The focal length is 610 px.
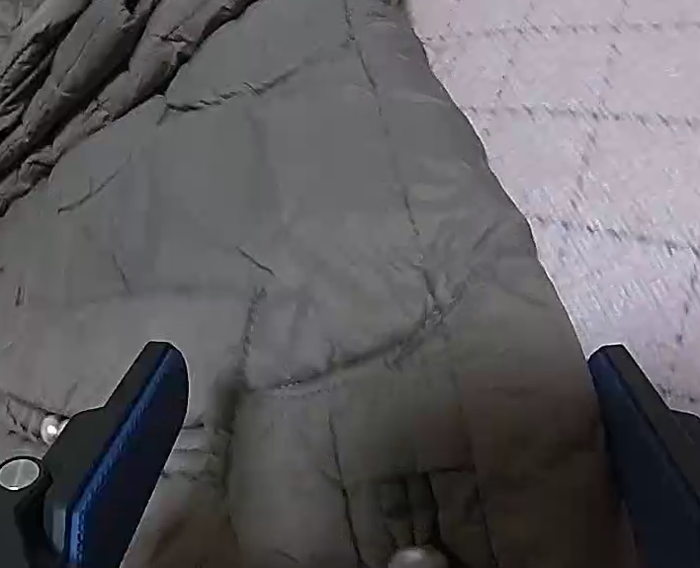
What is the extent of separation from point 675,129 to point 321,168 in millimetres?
91

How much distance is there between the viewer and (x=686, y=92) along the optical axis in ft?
0.440

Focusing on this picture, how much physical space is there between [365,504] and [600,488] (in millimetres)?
46

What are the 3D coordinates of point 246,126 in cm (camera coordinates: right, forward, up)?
(-3.2, 18.0, 4.7)

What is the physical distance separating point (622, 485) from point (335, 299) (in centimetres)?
7.3

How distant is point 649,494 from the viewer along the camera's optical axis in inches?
3.22

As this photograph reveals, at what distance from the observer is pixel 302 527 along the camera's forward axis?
122mm

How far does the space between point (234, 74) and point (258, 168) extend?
0.052m

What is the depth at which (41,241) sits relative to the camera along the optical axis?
247mm

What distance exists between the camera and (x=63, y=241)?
23.1cm

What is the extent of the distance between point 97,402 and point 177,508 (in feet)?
0.150

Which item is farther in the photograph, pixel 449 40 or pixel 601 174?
pixel 449 40

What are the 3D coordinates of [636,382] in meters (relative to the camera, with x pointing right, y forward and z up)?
(0.048, 0.096, -0.018)

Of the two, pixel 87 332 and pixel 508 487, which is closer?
pixel 508 487

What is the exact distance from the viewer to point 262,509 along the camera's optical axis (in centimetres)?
12.9

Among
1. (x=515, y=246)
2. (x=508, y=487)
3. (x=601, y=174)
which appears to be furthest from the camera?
(x=601, y=174)

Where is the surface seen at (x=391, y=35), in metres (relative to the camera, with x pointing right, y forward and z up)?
(0.012, 0.167, 0.072)

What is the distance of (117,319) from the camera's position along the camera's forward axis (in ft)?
0.598

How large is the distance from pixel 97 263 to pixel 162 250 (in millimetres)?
39

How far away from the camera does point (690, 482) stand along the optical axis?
0.237ft

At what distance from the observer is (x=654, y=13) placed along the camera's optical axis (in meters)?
0.149

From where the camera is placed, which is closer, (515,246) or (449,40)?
(515,246)

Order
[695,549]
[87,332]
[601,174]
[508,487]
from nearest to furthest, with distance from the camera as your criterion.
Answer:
1. [695,549]
2. [508,487]
3. [601,174]
4. [87,332]
